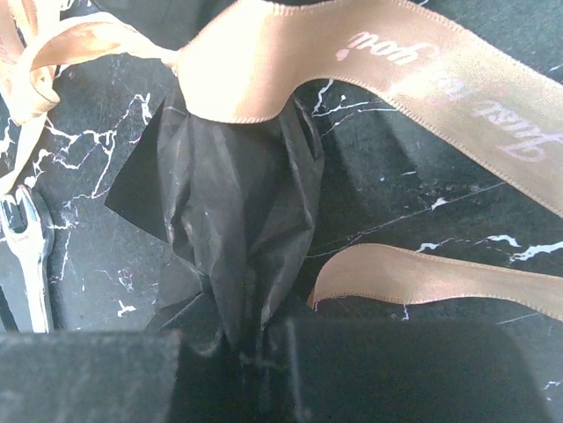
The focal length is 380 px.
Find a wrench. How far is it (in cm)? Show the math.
Position in the image: (27, 229)
Edge pixels: (16, 190), (50, 304)
Size in the image = √((50 - 16)² + (304 - 190)²) = 119 px
Physical size ≈ 7.7 cm
Distance = focal length · physical size / size in the image = 380 · 7.7 / 119 = 24.6 cm
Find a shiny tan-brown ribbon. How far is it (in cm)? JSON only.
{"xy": [524, 125], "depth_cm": 10.0}
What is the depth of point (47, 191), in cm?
22.6
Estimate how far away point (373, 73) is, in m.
0.11
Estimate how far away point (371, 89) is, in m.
0.12
